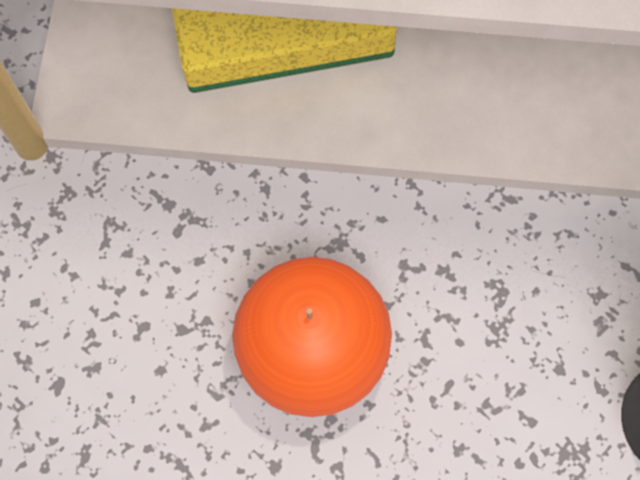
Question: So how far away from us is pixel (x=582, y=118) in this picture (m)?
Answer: ~0.608m.

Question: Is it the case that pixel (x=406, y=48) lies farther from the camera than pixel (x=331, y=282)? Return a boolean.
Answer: True

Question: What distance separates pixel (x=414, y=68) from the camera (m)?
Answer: ~0.620m.

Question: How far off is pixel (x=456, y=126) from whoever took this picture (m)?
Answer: ~0.608m.

